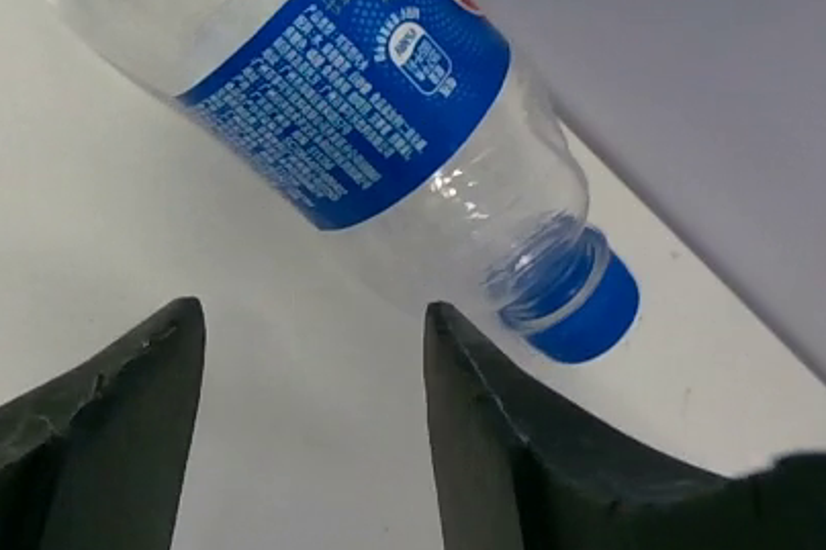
- How far does the blue-labelled bottle at [411, 135] sit to either side of the jaws? [m] A rough figure will do.
- 0.02m to the right
- How far into the scene is the blue-labelled bottle at [411, 135], counting from the camera? [m] A rough figure will do.
- 0.14m
